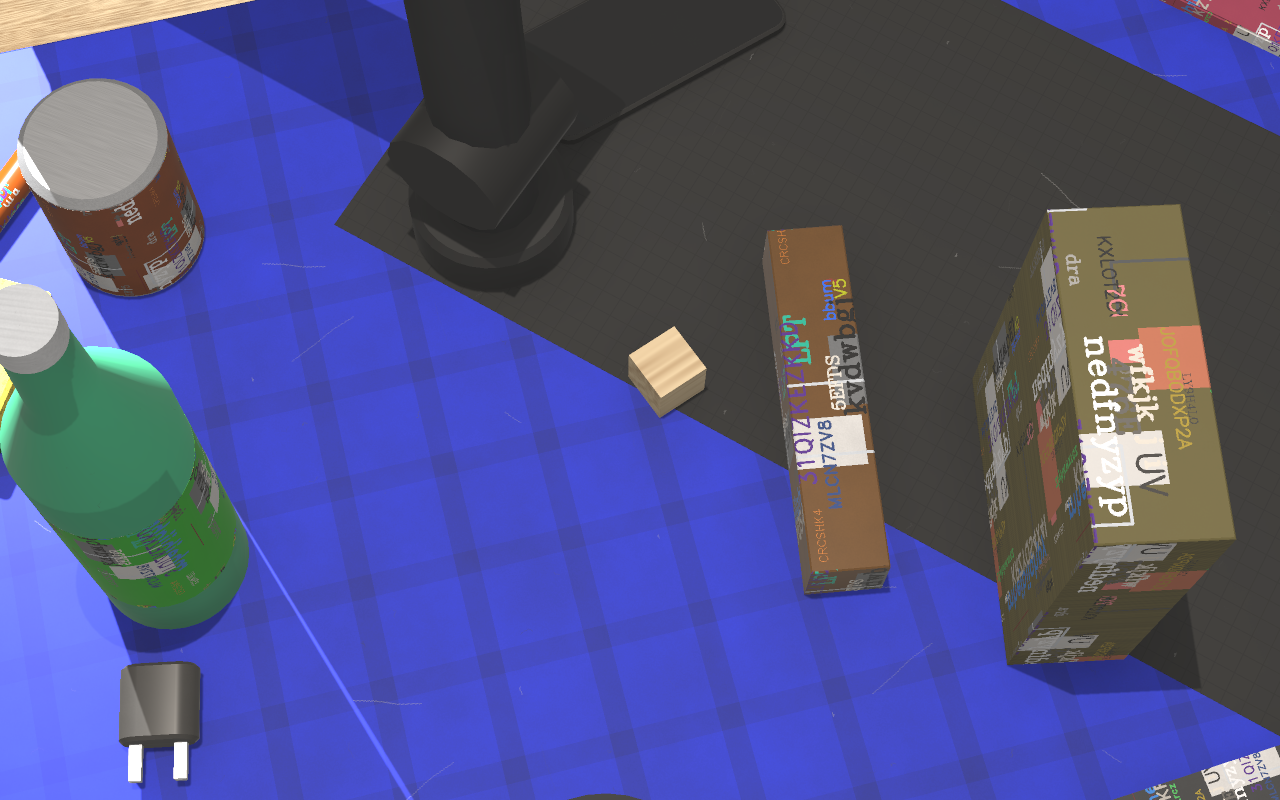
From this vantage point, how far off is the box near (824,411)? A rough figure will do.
Approximately 105 cm
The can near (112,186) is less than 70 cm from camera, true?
No
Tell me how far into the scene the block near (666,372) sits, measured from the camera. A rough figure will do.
Approximately 106 cm
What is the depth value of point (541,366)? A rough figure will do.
Approximately 109 cm
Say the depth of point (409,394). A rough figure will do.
Approximately 109 cm
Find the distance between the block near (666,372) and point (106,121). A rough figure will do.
Approximately 31 cm
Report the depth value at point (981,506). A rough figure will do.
Approximately 107 cm
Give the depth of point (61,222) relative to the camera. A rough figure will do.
Approximately 103 cm
